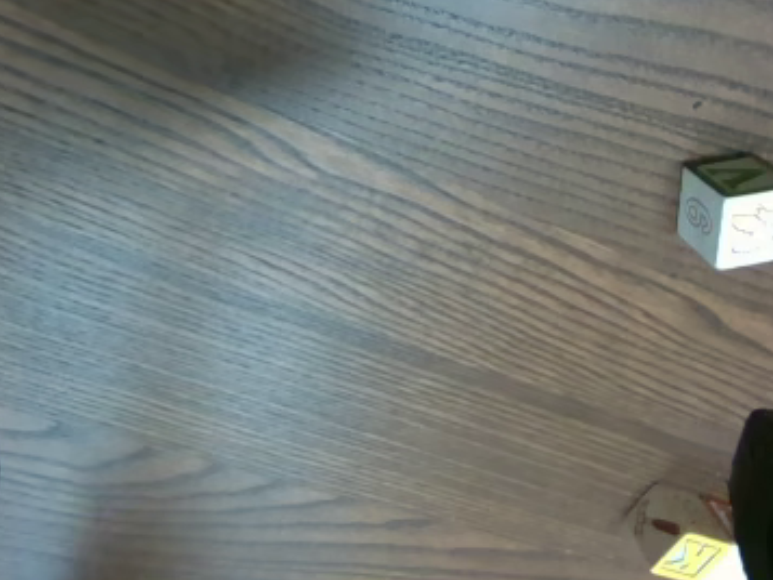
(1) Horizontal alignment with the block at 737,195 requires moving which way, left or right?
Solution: right
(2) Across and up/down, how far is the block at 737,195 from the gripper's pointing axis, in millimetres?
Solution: right by 135 mm; down by 35 mm
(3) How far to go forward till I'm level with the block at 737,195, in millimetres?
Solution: approximately 151 mm
